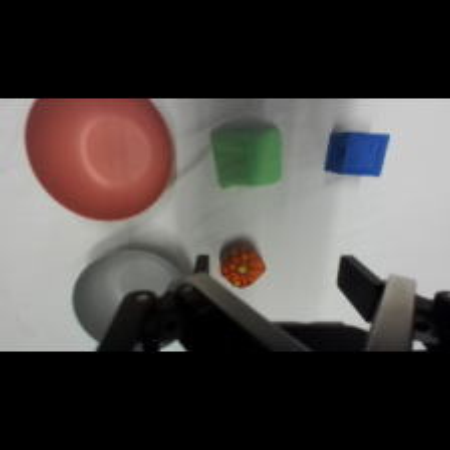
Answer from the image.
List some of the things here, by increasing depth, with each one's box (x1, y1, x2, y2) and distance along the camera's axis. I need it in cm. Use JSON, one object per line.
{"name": "blue cube", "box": [325, 133, 390, 177], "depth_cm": 31.8}
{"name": "green block", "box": [211, 127, 283, 189], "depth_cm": 32.6}
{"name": "red bowl", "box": [26, 98, 173, 221], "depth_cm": 35.0}
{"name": "orange patterned ball", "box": [221, 245, 265, 289], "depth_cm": 35.9}
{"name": "gray bowl", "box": [72, 251, 183, 342], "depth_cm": 39.1}

